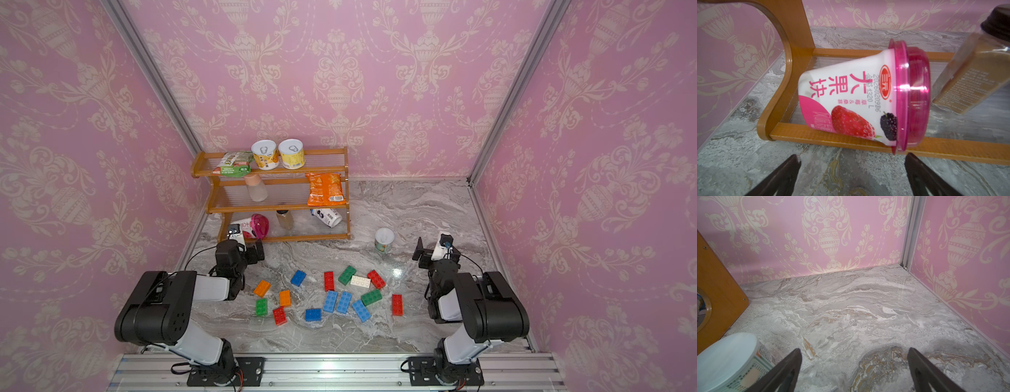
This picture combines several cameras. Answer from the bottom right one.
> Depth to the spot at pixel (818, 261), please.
0.453 meters.
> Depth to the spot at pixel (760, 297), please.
0.362 meters.
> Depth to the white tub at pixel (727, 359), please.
0.130 meters.
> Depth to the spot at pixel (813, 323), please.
0.257 meters.
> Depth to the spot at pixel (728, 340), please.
0.148 meters.
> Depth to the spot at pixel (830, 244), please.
0.428 meters.
